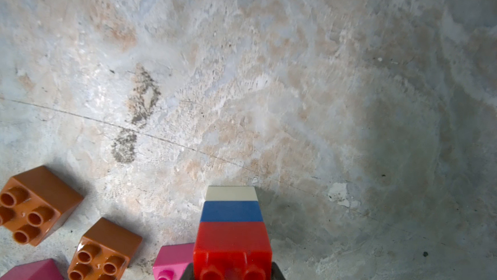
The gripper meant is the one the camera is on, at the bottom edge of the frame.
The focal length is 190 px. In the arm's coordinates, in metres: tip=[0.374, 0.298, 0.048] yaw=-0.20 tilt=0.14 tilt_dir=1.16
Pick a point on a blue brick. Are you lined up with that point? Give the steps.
Blue brick: pixel (218, 211)
Where the gripper would land: (230, 272)
Error right in the image ≈ -0.006 m
Error up in the image ≈ 0.022 m
Image right, in the arm's axes = (cos(yaw), sin(yaw)) = (cos(-0.20), sin(-0.20)) = (0.980, -0.199)
Image up, in the arm's axes = (-sin(yaw), cos(yaw)) = (0.199, 0.980)
Move = error right × image right + error up × image up = -0.006 × (0.980, -0.199) + 0.022 × (0.199, 0.980) = (-0.002, 0.023) m
Target = tip + move = (0.374, 0.298) + (-0.002, 0.023) = (0.372, 0.321) m
Distance to move = √((-0.002)² + 0.023²) = 0.023 m
Lined up (within 0.02 m)? 0.023 ≥ 0.02, so no
